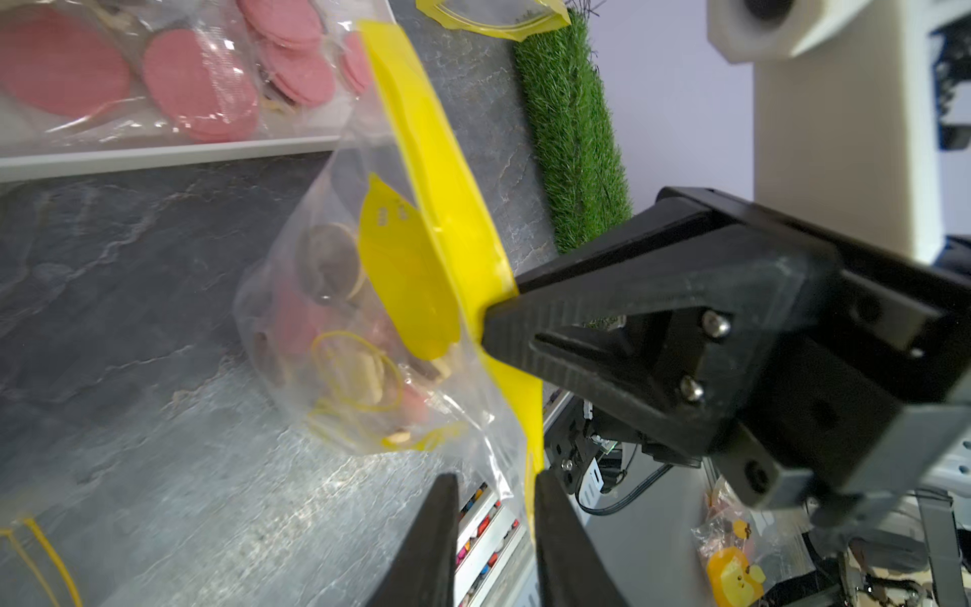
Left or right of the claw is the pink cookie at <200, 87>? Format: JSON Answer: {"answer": "left"}
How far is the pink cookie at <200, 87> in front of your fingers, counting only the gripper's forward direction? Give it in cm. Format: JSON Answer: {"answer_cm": 13.0}
